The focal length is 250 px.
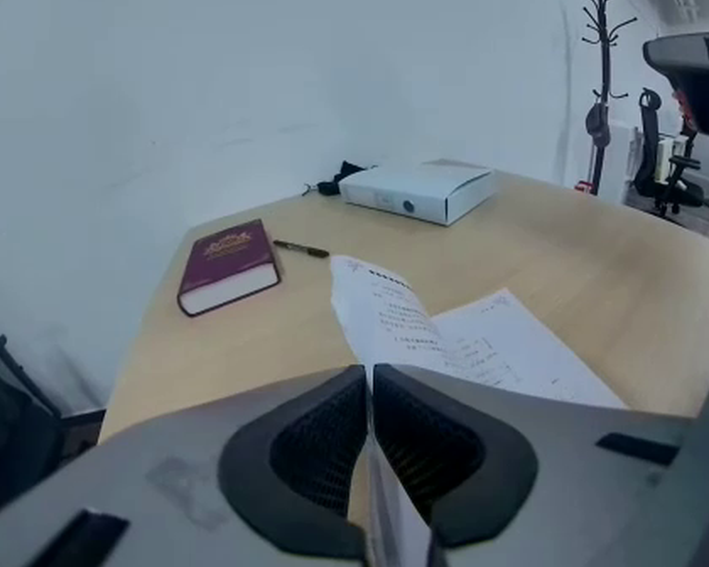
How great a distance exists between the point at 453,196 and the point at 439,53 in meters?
0.741

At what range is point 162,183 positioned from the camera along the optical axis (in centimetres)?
60.7

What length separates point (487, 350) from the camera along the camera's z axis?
8.66 inches

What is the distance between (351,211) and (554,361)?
49.9 cm

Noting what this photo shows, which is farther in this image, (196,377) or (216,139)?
(216,139)

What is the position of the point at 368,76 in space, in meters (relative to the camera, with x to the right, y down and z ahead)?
(0.044, -0.664, 0.656)

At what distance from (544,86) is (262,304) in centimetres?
164.6

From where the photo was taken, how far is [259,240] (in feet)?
1.401

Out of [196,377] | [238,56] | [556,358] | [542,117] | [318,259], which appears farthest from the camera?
[542,117]

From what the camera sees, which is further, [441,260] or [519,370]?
[441,260]

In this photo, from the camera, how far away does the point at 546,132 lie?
1.062 meters

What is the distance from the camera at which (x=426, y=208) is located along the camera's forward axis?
1.486 feet

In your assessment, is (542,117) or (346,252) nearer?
(346,252)

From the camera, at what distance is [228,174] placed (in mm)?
674

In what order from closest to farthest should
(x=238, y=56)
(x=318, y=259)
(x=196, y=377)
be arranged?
(x=196, y=377) < (x=318, y=259) < (x=238, y=56)

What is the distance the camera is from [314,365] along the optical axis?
25.8 centimetres

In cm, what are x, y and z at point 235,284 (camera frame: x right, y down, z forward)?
(-17.3, 0.4, 35.4)

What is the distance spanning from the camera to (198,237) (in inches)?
24.61

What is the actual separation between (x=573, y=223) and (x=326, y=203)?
58.1cm

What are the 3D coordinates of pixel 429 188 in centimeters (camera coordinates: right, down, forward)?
(14.5, -18.1, 45.1)

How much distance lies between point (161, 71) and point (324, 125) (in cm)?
51.0

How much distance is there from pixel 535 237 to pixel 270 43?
82.7 cm

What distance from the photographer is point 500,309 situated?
0.253 metres
